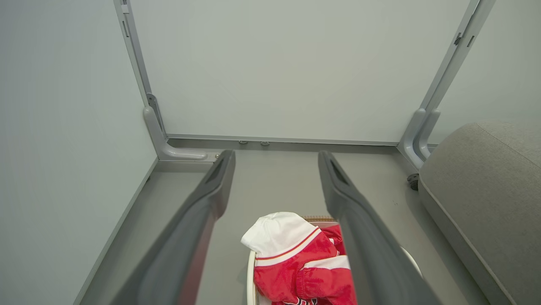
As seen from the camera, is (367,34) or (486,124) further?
(367,34)

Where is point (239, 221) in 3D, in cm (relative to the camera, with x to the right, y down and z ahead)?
(-9.2, 22.2, 59.6)

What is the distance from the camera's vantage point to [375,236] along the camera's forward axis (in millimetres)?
63

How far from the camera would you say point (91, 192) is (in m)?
0.39

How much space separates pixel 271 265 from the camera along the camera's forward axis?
1.221 feet

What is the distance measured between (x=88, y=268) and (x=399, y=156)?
1.06m

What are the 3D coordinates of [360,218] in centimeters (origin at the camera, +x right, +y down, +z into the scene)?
(3.1, 2.5, 6.9)

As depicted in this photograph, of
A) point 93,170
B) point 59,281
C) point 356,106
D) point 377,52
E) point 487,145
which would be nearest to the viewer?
point 59,281

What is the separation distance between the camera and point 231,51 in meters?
0.61

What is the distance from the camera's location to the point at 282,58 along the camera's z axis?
0.63 meters

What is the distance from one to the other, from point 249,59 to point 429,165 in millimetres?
626

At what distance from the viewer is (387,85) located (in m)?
0.70

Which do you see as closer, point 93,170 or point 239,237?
point 93,170

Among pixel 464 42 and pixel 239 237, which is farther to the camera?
pixel 464 42

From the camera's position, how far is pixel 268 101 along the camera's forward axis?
71.2cm

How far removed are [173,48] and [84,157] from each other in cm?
38.5

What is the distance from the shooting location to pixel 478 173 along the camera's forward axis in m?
0.45

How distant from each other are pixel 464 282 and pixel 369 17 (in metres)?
0.75

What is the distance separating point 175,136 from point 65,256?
0.50 m

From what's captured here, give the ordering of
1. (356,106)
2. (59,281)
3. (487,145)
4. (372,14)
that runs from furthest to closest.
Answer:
(356,106) > (372,14) > (487,145) > (59,281)

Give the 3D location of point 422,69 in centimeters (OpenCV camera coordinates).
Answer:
(50.8, -25.2, 67.2)

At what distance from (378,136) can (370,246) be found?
0.86 meters

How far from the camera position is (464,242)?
1.553ft
